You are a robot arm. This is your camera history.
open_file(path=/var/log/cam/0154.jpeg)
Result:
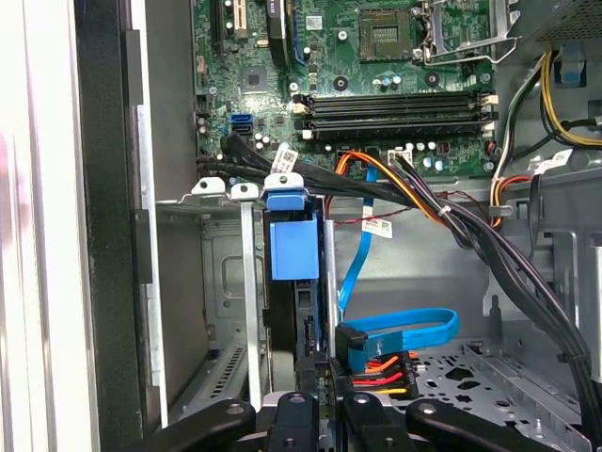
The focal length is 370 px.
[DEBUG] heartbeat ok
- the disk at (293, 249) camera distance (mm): 168
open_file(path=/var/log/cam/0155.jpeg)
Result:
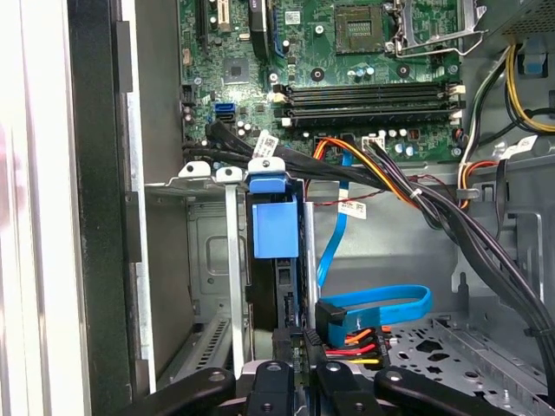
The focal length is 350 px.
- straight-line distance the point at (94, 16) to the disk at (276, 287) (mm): 146
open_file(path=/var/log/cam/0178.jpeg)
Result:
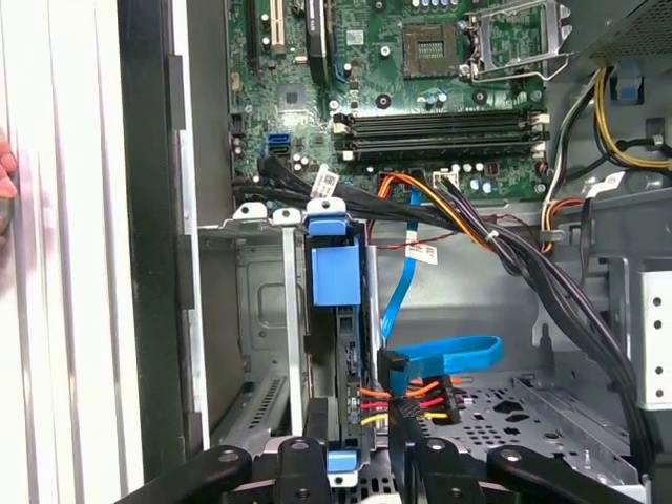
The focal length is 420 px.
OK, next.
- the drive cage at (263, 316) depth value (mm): 342
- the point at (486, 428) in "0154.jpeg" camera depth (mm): 94
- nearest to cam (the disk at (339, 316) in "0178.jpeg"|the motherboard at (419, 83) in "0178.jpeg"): disk
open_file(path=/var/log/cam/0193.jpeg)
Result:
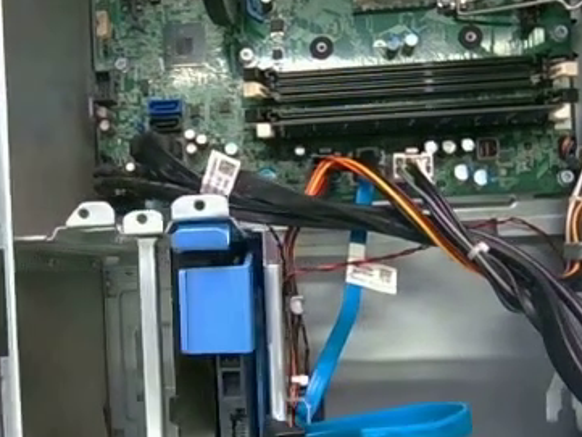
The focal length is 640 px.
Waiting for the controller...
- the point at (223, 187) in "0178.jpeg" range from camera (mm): 294
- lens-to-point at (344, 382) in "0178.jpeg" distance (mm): 189
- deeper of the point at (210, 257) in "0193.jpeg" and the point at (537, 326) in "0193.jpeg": point at (537, 326) in "0193.jpeg"
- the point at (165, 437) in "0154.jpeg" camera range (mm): 90
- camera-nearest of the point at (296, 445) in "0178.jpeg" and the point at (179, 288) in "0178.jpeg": point at (296, 445) in "0178.jpeg"
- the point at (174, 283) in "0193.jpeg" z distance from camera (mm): 193
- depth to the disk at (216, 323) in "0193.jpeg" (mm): 190
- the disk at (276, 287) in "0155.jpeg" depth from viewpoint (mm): 169
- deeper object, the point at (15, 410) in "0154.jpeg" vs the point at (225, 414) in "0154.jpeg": point at (15, 410) in "0154.jpeg"
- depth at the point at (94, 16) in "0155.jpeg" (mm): 147
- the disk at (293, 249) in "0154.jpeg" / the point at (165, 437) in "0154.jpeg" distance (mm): 94
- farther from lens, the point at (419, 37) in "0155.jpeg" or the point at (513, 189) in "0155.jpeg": point at (419, 37) in "0155.jpeg"
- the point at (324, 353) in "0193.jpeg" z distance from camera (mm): 280
